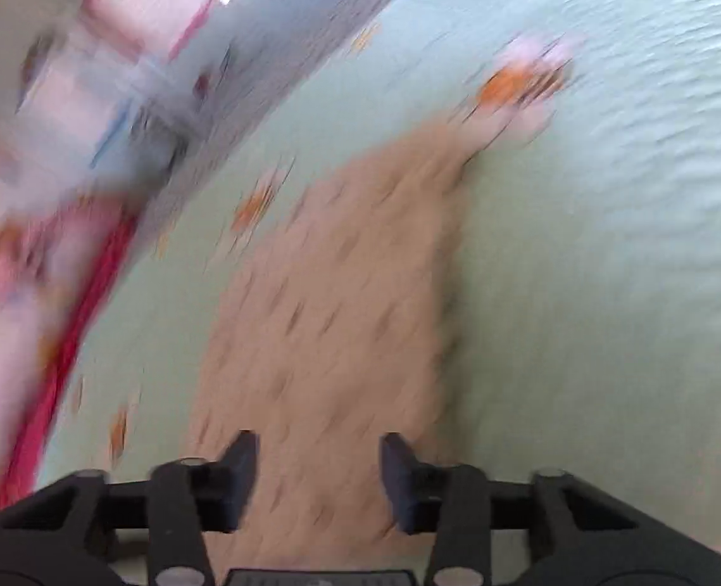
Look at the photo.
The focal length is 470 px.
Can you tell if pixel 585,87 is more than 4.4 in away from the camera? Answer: yep
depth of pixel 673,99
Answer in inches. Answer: approximately 7 in
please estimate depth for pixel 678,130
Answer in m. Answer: approximately 0.16 m
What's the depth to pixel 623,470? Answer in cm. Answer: approximately 12 cm
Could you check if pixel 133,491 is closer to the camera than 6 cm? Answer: nope
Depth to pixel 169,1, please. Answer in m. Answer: approximately 1.86 m
